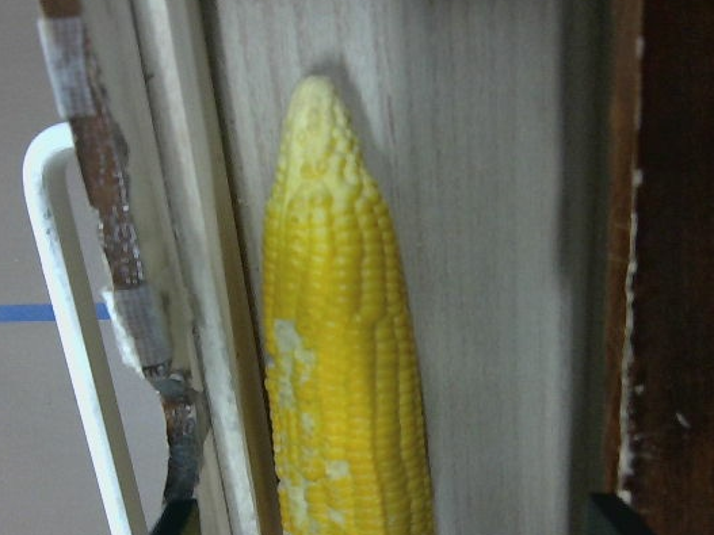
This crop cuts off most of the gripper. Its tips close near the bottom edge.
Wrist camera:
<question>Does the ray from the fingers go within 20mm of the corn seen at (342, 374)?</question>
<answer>No</answer>
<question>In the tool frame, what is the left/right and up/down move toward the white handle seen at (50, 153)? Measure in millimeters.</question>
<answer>93mm to the left, 92mm up</answer>
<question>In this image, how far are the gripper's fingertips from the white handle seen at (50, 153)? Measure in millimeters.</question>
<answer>~133mm</answer>
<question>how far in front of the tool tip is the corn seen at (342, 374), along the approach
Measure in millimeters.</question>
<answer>~18mm</answer>
